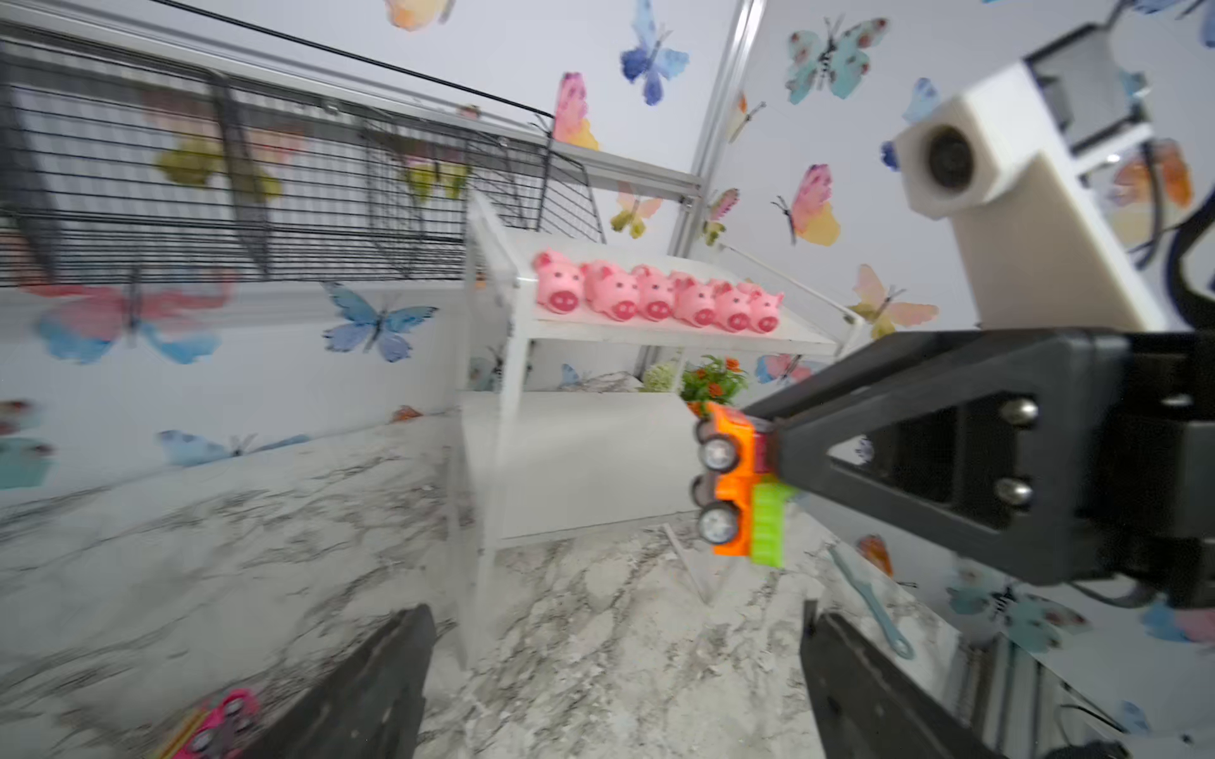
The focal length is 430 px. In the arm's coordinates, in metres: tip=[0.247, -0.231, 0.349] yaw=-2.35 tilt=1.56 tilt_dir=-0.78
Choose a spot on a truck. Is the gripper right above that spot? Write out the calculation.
Truck: at (735, 485)
Spot straight below the gripper: below the image
Offset right in the image ≈ 0.031 m
Offset up in the image ≈ 0.034 m
Image right, in the arm's axes = (cos(yaw), sin(yaw)) = (cos(-2.35), sin(-2.35)) = (-0.703, -0.711)
Image up, in the arm's axes = (-sin(yaw), cos(yaw)) = (0.711, -0.703)
Move = offset right × image right + offset up × image up = 0.031 × (-0.703, -0.711) + 0.034 × (0.711, -0.703) = (0.002, -0.046) m
New position = tip + move = (0.247, -0.231) + (0.002, -0.046) = (0.249, -0.277) m
Distance to move = √(0.002² + (-0.046)²) = 0.046 m
Lined up (within 0.02 m)? 0.046 ≥ 0.02, so no
